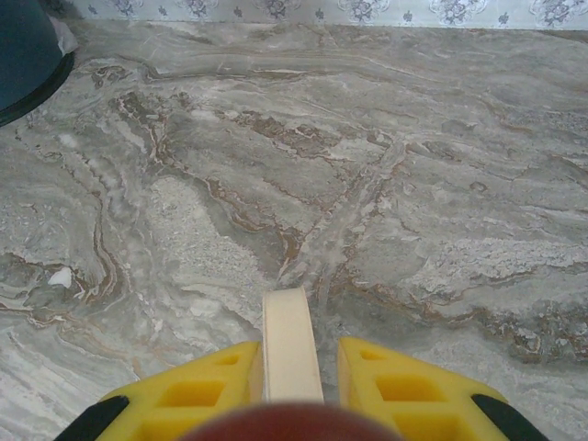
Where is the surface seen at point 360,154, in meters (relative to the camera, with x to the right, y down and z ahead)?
(0.065, -0.066, 0.356)

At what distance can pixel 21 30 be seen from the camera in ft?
1.354

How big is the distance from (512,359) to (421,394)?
218 mm

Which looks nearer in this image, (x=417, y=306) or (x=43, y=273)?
(x=417, y=306)

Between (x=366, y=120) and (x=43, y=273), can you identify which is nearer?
(x=43, y=273)

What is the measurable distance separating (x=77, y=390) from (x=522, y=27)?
1.989 ft

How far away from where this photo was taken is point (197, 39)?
0.497m

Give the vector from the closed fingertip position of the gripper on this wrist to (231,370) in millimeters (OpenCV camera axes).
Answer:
(-14, -4, -19)

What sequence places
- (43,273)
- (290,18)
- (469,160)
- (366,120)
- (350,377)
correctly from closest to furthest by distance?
(350,377) → (43,273) → (469,160) → (366,120) → (290,18)

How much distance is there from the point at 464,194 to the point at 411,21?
28.0 centimetres

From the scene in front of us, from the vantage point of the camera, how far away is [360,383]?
0.228 ft

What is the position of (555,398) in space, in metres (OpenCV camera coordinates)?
(0.167, 0.114, 0.229)

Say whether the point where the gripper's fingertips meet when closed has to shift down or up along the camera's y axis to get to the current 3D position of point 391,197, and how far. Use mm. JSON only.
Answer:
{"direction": "up", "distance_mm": 57}

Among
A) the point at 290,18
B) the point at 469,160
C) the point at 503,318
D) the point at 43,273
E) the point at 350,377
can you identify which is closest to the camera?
the point at 350,377

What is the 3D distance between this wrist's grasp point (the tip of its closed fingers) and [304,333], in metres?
0.069

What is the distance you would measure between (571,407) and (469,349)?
65 mm

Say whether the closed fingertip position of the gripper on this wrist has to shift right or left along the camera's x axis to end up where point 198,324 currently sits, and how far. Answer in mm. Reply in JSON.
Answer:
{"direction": "left", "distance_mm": 75}

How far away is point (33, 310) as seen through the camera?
29.2cm

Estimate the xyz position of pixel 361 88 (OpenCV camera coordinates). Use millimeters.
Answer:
(76, -152, 411)

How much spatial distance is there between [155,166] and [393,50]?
1.052 feet

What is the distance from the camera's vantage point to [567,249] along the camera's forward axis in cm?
28.4

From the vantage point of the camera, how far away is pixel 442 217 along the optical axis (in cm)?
30.9

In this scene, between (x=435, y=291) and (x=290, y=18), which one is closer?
(x=435, y=291)

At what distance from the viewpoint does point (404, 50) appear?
1.462ft

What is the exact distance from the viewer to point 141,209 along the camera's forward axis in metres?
0.341

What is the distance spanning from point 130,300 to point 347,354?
0.843 ft

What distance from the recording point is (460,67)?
0.419 meters
